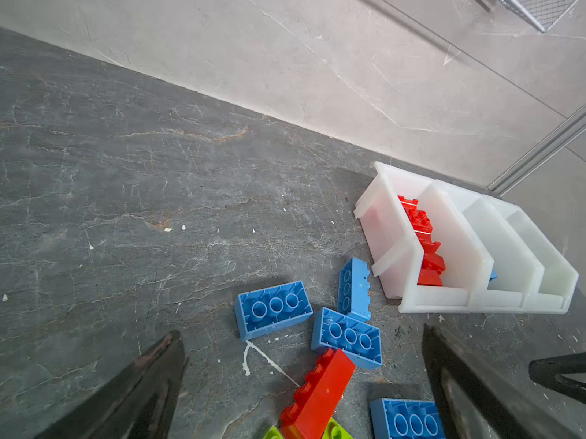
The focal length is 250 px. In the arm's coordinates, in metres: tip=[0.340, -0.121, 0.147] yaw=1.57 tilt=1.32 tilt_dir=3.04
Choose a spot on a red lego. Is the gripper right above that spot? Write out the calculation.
Red lego: at (306, 416)
Where the gripper would land: (234, 421)
Error right in the image: about 0.043 m
Error up in the image: about 0.000 m
Image right, in the arm's axes = (cos(yaw), sin(yaw)) = (cos(1.57), sin(1.57)) = (0.001, 1.000)
Image up, in the arm's axes = (-sin(yaw), cos(yaw)) = (-1.000, 0.001)
Move = error right * image right + error up * image up = 0.043 * (0.001, 1.000) + 0.000 * (-1.000, 0.001) = (0.000, 0.043) m
Target = tip + move = (0.340, -0.121) + (0.000, 0.043) = (0.340, -0.078) m
Length of the move = sqrt(0.000^2 + 0.043^2) = 0.043 m
Lined up (within 0.02 m)? 0.043 >= 0.02, so no
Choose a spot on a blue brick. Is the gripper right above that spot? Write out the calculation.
Blue brick: at (272, 308)
Where the gripper would land: (234, 421)
Error right in the image: about 0.016 m
Error up in the image: about 0.076 m
Image right, in the arm's axes = (cos(yaw), sin(yaw)) = (cos(1.57), sin(1.57)) = (0.001, 1.000)
Image up, in the arm's axes = (-sin(yaw), cos(yaw)) = (-1.000, 0.001)
Move = error right * image right + error up * image up = 0.016 * (0.001, 1.000) + 0.076 * (-1.000, 0.001) = (-0.076, 0.016) m
Target = tip + move = (0.340, -0.121) + (-0.076, 0.016) = (0.264, -0.105) m
Length of the move = sqrt((-0.076)^2 + 0.016^2) = 0.078 m
Lined up (within 0.02 m)? 0.078 >= 0.02, so no
